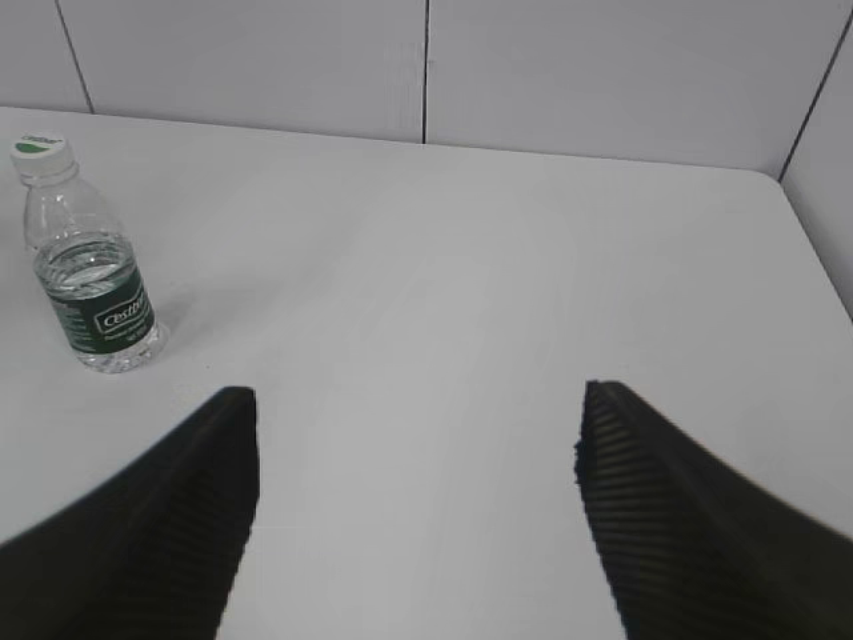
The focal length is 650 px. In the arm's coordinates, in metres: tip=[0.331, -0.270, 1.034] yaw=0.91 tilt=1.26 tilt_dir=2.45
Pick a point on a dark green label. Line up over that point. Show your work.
Dark green label: pixel (111, 319)
Going straight down, the gripper lands: below the image
Gap right in the image ≈ -0.189 m
Gap up in the image ≈ 0.251 m
Image right, in the arm's axes = (cos(yaw), sin(yaw)) = (cos(0.91), sin(0.91)) = (0.614, 0.790)
Image up, in the arm's axes = (-sin(yaw), cos(yaw)) = (-0.790, 0.614)
Move = gap right * image right + gap up * image up = -0.189 * (0.614, 0.790) + 0.251 * (-0.790, 0.614) = (-0.314, 0.005) m
Target = tip + move = (0.331, -0.270) + (-0.314, 0.005) = (0.017, -0.265) m
Length of the move = sqrt((-0.314)^2 + 0.005^2) = 0.314 m
Lined up before moving (within 0.02 m)? 0.314 >= 0.02, so no
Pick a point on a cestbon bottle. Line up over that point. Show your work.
Cestbon bottle: pixel (92, 260)
Going straight down, the gripper lands: below the image
Gap right in the image ≈ -0.193 m
Gap up in the image ≈ 0.261 m
Image right, in the arm's axes = (cos(yaw), sin(yaw)) = (cos(0.91), sin(0.91)) = (0.614, 0.790)
Image up, in the arm's axes = (-sin(yaw), cos(yaw)) = (-0.790, 0.614)
Move = gap right * image right + gap up * image up = -0.193 * (0.614, 0.790) + 0.261 * (-0.790, 0.614) = (-0.325, 0.008) m
Target = tip + move = (0.331, -0.270) + (-0.325, 0.008) = (0.006, -0.262) m
Length of the move = sqrt((-0.325)^2 + 0.008^2) = 0.325 m
Lined up before moving (within 0.02 m)? 0.325 >= 0.02, so no
